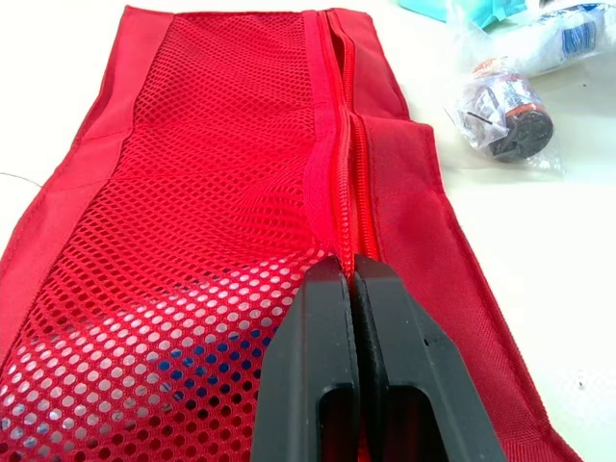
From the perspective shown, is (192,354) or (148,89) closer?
(192,354)

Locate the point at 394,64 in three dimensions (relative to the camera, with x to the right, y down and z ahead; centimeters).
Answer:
(5.0, -9.9, 22.3)

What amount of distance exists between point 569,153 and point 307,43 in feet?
0.479

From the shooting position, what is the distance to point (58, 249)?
12.6 centimetres

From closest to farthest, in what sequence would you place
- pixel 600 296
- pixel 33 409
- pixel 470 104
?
pixel 33 409
pixel 600 296
pixel 470 104

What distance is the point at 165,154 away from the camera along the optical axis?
0.159m

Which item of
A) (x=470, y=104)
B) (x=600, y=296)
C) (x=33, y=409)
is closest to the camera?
(x=33, y=409)

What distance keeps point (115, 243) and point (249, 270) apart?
2.00 inches

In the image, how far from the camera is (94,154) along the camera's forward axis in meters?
0.164

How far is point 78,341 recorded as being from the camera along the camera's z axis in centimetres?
10.0

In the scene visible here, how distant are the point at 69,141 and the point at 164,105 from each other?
0.050 metres

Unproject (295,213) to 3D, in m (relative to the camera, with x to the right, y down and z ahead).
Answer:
(-0.004, -0.006, 0.121)

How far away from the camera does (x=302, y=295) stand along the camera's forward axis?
7.5cm

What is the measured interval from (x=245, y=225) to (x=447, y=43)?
194 mm

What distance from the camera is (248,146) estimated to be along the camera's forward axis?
0.159m

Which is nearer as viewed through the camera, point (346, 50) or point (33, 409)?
point (33, 409)

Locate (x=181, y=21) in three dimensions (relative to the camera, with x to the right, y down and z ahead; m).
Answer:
(-0.076, -0.125, 0.223)

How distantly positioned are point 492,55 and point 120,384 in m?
0.224

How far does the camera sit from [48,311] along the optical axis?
10.7 cm

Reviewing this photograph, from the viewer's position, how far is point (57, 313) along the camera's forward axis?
10.8 centimetres

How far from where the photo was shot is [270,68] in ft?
0.649

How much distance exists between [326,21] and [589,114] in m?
0.151

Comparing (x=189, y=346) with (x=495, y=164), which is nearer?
(x=189, y=346)
